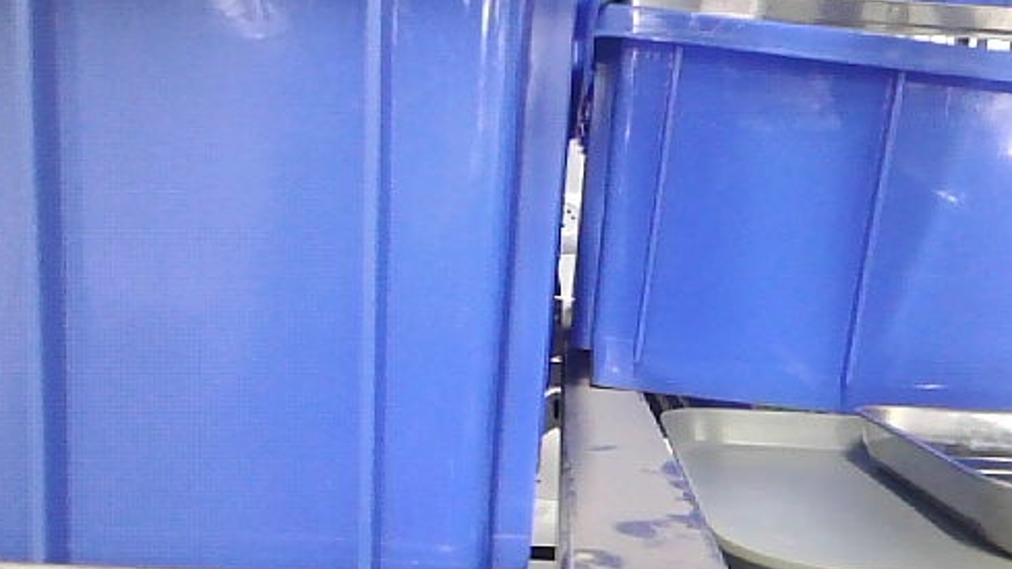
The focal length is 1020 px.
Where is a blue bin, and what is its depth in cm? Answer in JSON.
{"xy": [911, 220], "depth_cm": 48.3}
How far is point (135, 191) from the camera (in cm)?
21.3
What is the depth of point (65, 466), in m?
0.25
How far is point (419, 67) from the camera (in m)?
0.22
